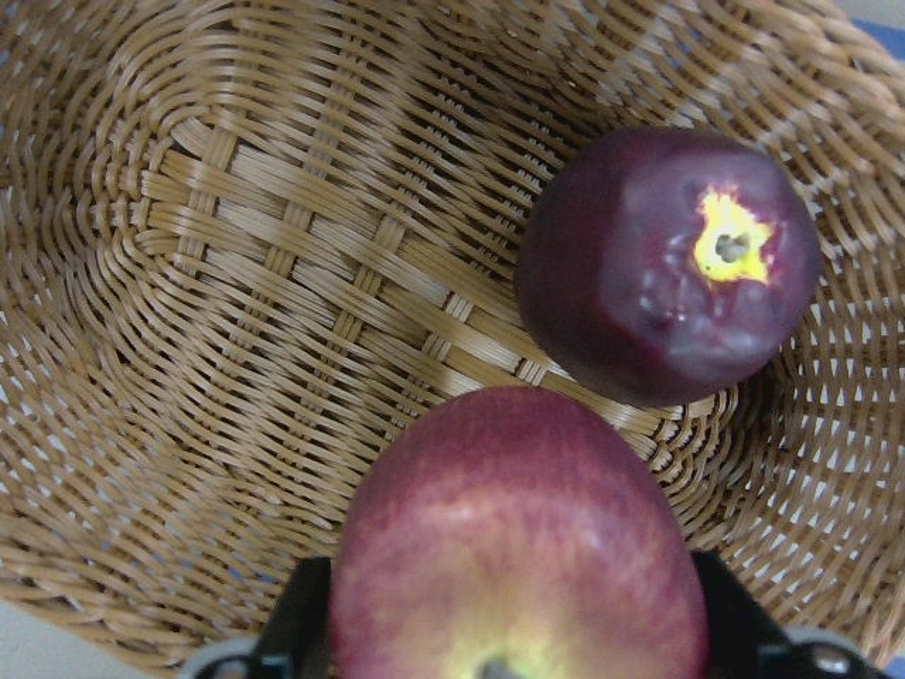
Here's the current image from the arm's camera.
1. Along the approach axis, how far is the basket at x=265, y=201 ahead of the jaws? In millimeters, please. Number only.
72
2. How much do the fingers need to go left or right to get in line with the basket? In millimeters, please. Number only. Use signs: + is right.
-76
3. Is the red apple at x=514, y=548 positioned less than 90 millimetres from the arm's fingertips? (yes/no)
Yes
